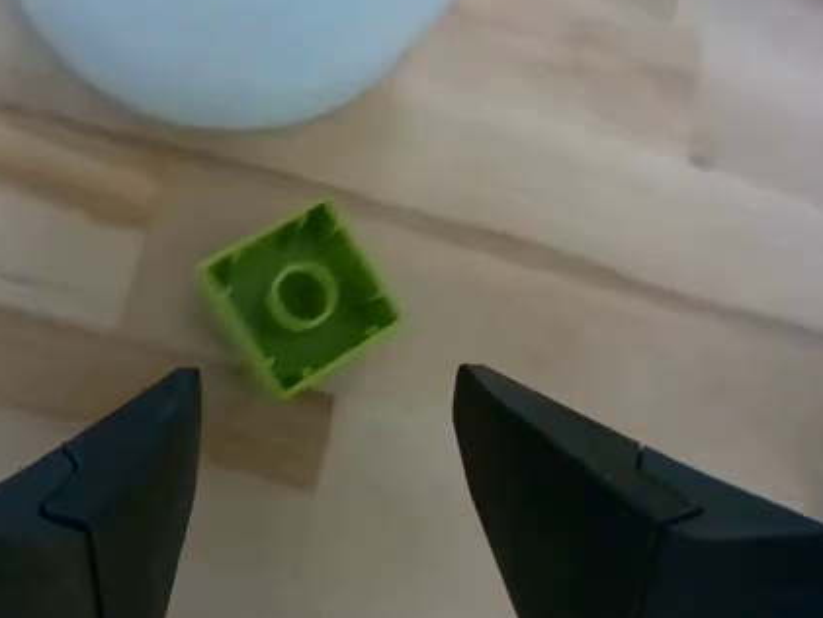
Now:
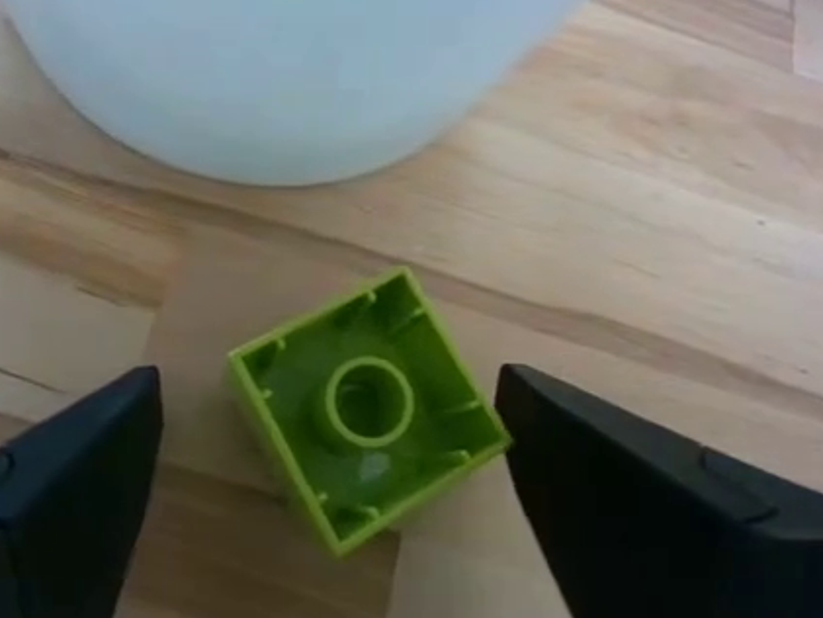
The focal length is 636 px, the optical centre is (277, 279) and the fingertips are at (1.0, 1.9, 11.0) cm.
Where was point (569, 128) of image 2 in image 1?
[478, 75]
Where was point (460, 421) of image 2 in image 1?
[370, 307]
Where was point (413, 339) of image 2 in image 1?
[333, 249]
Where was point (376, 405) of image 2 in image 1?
[309, 298]
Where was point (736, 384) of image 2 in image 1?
[606, 282]
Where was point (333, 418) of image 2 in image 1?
[278, 309]
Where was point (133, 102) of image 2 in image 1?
[120, 68]
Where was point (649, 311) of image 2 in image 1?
[538, 226]
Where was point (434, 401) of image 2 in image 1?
[351, 295]
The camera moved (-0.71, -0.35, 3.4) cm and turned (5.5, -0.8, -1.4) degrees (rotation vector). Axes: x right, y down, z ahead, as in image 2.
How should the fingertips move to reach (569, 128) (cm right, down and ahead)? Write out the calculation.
Same point in image 1: (478, 75)
Lens distortion: small
With the camera's turn undone = (478, 75) rotated by (-5.5, 0.8, 1.4) degrees = (487, 145)
Disparity in x = 487 - 569 = -82 px
Pixels from centre = 487 - 277 = 210 px
Depth = (focal length * move right - pixels from centre * move ahead) / disparity = (636 * (-0.71) - 210 * 3.4) / (-82) = (-451.56 - 714) / (-82) = -1165.56 / (-82) = 14.2 cm
Right of the camera = (x - centre x) * depth / focal length = (569 - 277) * 14.2 / 636 = 6.5 cm
Down from the camera = (y - centre y) * depth / focal length = (128 - 279) * 14.2 / 636 = -3.4 cm
From the fingertips = (right, down, depth) - fingertips = (6.5, -3.4, 14.2) - (1.0, 1.9, 11.0) = (5.5, -5.3, 3.2) cm
Would closing now pinch that exact spot? no
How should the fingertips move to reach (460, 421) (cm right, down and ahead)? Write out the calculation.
Same point in image 1: (370, 307)
Lens distortion: small
With the camera's turn undone = (370, 307) rotated by (-5.5, 0.8, 1.4) degrees = (379, 371)
Disparity in x = 379 - 460 = -81 px
Pixels from centre = 379 - 277 = 102 px
Depth = (focal length * move right - pixels from centre * move ahead) / disparity = (636 * (-0.71) - 102 * 3.4) / (-81) = (-451.56 - 346.8) / (-81) = -798.36 / (-81) = 9.9 cm
Right of the camera = (x - centre x) * depth / focal length = (460 - 277) * 9.9 / 636 = 2.8 cm
Down from the camera = (y - centre y) * depth / focal length = (421 - 279) * 9.9 / 636 = 2.2 cm
From the fingertips = (right, down, depth) - fingertips = (2.8, 2.2, 9.9) - (1.0, 1.9, 11.0) = (1.8, 0.3, -1.1) cm
Would closing now pinch that exact spot? yes
